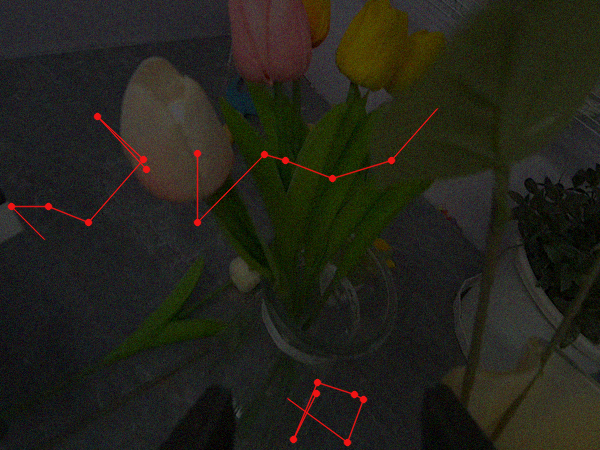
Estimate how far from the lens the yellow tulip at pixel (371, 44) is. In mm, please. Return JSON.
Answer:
{"result_mm": 198}
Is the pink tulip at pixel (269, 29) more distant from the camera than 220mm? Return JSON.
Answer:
{"result": false}
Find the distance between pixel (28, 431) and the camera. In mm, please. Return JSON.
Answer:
{"result_mm": 308}
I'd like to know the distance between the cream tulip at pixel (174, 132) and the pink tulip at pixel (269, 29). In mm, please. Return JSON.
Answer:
{"result_mm": 62}
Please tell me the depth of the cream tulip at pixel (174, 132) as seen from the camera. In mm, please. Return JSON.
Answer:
{"result_mm": 124}
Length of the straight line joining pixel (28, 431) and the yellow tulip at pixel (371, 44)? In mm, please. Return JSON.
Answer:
{"result_mm": 349}
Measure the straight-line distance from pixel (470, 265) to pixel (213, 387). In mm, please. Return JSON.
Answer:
{"result_mm": 557}
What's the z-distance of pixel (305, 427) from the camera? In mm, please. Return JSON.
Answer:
{"result_mm": 355}
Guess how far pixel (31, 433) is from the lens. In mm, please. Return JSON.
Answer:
{"result_mm": 308}
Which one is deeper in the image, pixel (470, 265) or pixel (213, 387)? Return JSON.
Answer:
{"result": "pixel (470, 265)"}
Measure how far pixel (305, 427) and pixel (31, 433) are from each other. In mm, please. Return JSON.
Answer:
{"result_mm": 210}
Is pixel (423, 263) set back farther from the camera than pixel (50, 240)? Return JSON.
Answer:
{"result": true}
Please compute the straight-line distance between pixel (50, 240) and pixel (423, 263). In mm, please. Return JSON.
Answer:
{"result_mm": 449}
